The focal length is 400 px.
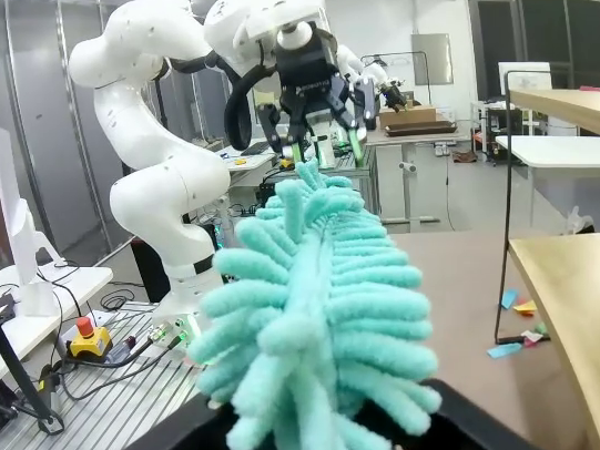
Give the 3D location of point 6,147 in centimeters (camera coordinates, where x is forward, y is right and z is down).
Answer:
(86.2, -78.1, -21.0)

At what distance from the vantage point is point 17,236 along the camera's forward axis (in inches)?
29.63

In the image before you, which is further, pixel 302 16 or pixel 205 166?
pixel 205 166

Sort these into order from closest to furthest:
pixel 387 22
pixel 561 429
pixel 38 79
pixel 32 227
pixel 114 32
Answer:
pixel 561 429 → pixel 114 32 → pixel 32 227 → pixel 38 79 → pixel 387 22

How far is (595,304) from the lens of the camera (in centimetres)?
26.2

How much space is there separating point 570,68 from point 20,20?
6137 mm

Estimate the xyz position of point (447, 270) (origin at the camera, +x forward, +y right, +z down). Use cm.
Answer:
(72.8, 27.9, 8.6)

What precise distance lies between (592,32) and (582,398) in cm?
592.5

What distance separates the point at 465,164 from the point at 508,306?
4.342m

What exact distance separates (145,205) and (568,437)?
734 millimetres

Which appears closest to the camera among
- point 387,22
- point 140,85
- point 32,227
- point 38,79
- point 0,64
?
point 140,85

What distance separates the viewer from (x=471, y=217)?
300.8cm

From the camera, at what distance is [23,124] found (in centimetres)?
260.4

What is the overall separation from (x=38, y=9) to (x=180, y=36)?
10.382 feet

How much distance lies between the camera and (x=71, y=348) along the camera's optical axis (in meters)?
0.800

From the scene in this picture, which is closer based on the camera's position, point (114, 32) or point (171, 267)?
point (114, 32)

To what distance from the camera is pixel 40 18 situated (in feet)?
8.599

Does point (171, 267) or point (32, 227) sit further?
point (32, 227)

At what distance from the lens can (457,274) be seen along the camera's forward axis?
70.8 cm

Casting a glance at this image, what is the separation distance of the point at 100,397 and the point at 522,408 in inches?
30.28

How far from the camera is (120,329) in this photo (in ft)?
3.052

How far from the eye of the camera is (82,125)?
3219mm

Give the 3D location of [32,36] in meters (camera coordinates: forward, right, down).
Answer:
(2.579, -2.221, -1.591)
